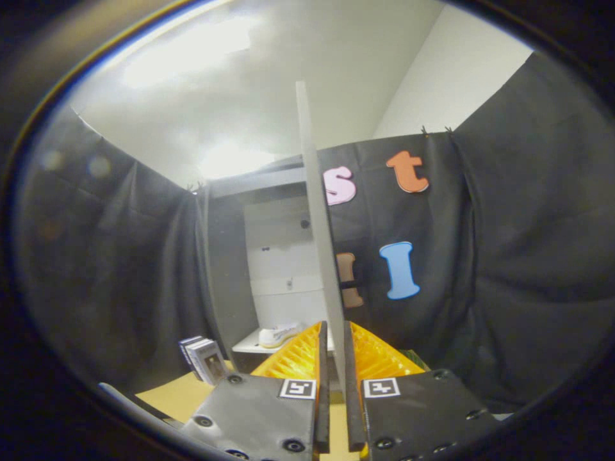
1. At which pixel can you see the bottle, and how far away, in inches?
Not in view.
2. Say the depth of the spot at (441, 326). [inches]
29.9 in.
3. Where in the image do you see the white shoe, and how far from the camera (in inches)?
(278, 334), 21.2 in
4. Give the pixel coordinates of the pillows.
No pillows visible.
